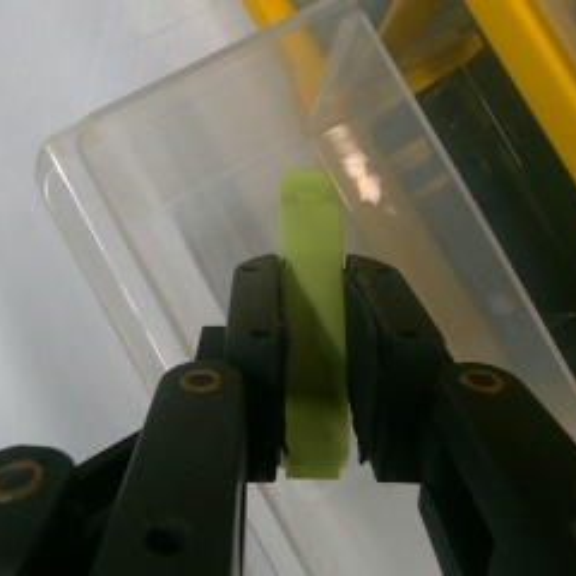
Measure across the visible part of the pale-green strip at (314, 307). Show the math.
True size ~ 6.0 cm
Endpoints: (313, 171), (317, 476)
Apparent size = sqrt((317 - 313)**2 + (476 - 171)**2) = 305 px
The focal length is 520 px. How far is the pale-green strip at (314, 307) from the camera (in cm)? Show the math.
Distance from the camera = focal length * true size / apparent size = 520 * 6.0 / 305 = 10.2 cm
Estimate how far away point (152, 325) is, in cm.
10.1
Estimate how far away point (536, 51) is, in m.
0.098
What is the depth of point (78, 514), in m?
0.061
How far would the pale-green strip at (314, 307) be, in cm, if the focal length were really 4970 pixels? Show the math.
Distance from the camera = focal length * true size / apparent size = 4970 * 6.0 / 305 = 97.8 cm
